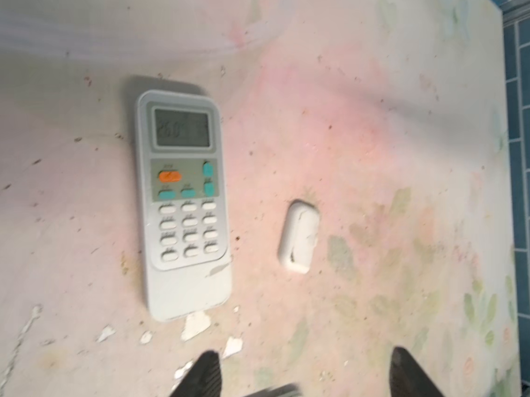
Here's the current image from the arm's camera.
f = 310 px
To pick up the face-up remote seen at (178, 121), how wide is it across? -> 5.4cm
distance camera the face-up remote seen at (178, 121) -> 20.6cm
